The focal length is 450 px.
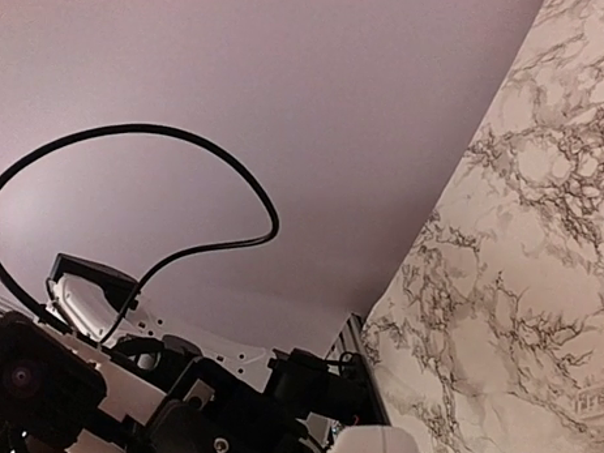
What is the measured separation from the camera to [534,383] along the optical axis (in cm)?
32.4

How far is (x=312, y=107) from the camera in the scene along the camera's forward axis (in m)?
0.70

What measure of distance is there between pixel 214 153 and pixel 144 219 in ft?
0.54

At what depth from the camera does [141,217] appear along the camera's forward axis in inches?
28.59

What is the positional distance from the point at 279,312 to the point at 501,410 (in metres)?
0.49

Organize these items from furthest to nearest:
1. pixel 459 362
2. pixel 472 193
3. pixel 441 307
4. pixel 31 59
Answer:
pixel 31 59 > pixel 472 193 > pixel 441 307 > pixel 459 362

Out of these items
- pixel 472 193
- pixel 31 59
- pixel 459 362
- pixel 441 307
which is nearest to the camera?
pixel 459 362

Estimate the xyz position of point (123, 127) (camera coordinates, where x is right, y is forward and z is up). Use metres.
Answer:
(-0.292, 0.684, 0.162)

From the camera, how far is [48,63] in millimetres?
651

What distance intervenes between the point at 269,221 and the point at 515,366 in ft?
1.55

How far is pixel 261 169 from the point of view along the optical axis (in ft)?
2.35

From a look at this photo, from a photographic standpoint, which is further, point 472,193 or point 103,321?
point 472,193

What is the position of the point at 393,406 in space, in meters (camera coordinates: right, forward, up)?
(0.112, 0.521, -0.224)

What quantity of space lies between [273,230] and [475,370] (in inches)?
16.61

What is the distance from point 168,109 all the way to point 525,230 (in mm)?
549

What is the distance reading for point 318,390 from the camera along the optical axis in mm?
567

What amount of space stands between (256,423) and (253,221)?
561 mm

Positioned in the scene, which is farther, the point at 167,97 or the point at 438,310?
the point at 167,97

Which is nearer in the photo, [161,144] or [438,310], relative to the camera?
[438,310]

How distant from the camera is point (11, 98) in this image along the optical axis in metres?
0.66

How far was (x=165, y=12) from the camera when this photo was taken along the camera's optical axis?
64.6 cm

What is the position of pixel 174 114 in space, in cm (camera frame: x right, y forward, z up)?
(-20.6, 68.9, 18.0)

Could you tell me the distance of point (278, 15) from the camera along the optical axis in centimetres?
66.0
